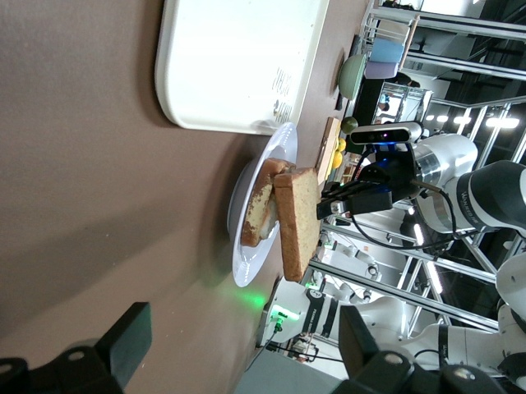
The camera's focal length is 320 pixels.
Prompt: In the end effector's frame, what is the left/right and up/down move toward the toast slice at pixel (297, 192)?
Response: Shift 4.3 cm right and 5.5 cm up.

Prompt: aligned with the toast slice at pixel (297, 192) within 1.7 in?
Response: Nope.

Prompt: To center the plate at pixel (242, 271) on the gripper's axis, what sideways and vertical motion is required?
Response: The gripper should go 1.9 cm left and 4.4 cm down.

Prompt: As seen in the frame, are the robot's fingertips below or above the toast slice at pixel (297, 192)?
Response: The robot's fingertips appear below the toast slice at pixel (297, 192) in the frame.

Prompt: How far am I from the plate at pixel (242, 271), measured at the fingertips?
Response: Around 22.7 cm, I'd say.

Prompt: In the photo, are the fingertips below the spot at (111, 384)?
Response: Nope.

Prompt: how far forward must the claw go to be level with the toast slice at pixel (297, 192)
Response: 17.9 cm forward.

